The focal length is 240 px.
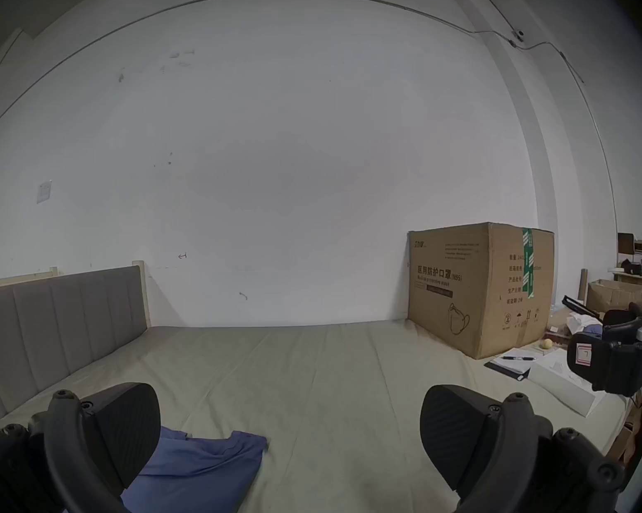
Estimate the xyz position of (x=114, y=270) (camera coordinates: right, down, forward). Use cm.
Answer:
(-94.6, 4.6, 80.0)

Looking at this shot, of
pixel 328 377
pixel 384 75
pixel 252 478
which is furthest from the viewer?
pixel 384 75

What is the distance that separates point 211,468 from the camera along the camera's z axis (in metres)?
0.269

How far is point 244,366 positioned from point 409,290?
0.983 metres

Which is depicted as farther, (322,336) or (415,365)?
(322,336)

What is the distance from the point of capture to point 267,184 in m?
1.176

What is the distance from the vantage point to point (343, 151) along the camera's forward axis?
1230mm

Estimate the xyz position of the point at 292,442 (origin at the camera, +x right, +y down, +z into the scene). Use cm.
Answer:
(-4.7, 37.8, 37.4)

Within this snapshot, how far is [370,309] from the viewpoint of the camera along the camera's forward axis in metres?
1.267

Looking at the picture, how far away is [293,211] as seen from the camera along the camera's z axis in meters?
1.201

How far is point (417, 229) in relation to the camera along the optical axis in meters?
1.302

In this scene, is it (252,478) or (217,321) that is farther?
(217,321)

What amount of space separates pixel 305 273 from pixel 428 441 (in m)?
1.153

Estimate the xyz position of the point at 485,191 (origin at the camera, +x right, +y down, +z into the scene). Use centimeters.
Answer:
(115.5, -46.2, 135.9)

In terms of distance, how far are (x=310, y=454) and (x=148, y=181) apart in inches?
57.73

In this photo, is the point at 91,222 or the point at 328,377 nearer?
the point at 328,377

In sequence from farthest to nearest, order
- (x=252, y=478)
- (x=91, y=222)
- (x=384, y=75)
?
(x=384, y=75) > (x=91, y=222) > (x=252, y=478)

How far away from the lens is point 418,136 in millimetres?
1288

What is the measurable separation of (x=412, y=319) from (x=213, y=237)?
3.873 ft

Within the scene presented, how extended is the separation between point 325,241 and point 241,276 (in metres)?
0.472

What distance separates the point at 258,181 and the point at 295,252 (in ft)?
1.384

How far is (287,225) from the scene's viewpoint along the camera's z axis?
3.928 ft

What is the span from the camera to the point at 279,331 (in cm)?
107.1
